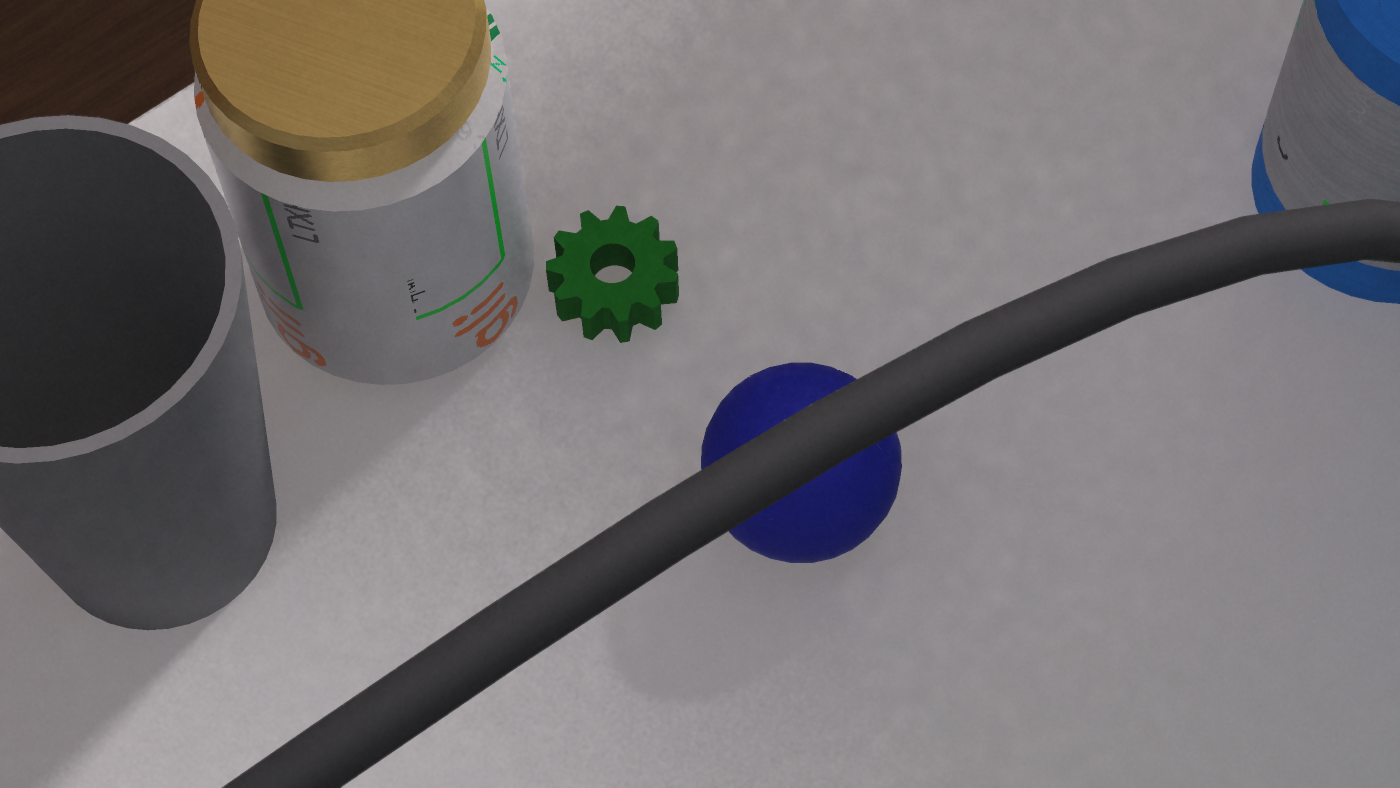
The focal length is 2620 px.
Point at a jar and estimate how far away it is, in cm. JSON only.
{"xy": [369, 176], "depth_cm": 51.3}
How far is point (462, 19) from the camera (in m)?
0.514
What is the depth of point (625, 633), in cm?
56.5
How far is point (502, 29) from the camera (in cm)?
63.5
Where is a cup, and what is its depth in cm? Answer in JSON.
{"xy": [104, 351], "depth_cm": 55.9}
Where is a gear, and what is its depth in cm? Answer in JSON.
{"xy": [623, 295], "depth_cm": 59.0}
